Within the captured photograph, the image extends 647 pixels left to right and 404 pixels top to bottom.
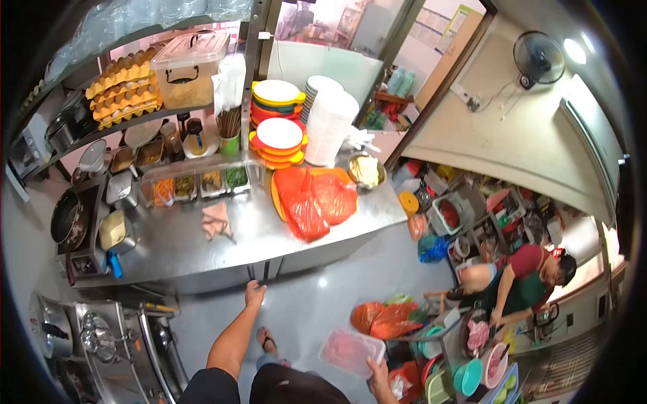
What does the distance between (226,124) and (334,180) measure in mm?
525

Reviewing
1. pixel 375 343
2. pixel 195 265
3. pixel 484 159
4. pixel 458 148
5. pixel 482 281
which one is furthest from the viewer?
pixel 458 148

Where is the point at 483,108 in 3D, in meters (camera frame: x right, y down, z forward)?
(1.227, -0.751, 1.016)

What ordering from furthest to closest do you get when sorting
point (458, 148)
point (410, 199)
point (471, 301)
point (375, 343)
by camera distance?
1. point (410, 199)
2. point (458, 148)
3. point (471, 301)
4. point (375, 343)

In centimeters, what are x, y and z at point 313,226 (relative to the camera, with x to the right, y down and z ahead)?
(-1.5, 6.0, 75.3)

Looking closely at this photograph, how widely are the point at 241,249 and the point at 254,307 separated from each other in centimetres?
22.8

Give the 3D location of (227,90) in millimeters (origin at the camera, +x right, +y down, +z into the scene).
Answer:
(-275, -361, 509)

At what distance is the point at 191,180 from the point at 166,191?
0.404 ft

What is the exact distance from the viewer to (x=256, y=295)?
637 millimetres

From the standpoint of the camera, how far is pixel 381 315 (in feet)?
4.20

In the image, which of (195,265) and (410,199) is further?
(410,199)

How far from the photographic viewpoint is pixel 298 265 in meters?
1.45

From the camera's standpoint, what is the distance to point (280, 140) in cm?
77.2

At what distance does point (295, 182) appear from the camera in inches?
32.16

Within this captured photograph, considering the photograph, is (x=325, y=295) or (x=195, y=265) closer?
(x=195, y=265)

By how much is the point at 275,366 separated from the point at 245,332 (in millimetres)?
416

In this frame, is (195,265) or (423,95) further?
(423,95)

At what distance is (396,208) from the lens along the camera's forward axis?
38.81 inches

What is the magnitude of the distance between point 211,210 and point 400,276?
1581mm

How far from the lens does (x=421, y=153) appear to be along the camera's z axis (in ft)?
5.45

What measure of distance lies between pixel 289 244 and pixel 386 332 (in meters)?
0.95

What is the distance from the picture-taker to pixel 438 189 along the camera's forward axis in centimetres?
178.8

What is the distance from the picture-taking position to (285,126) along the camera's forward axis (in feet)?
2.67
